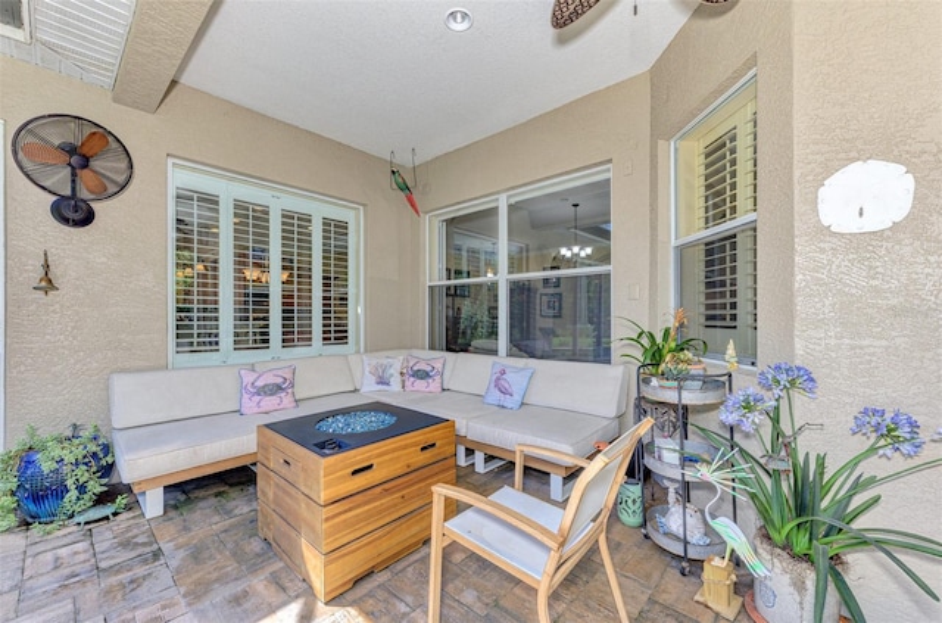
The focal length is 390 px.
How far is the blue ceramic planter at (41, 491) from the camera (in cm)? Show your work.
Opposite edges: (36, 450), (36, 522)
Actual size ~ 39.4 cm
Apparent size = 522 - 450 = 72 px
Depth = focal length * actual size / apparent size = 390 * 39.4 / 72 = 213.4 cm
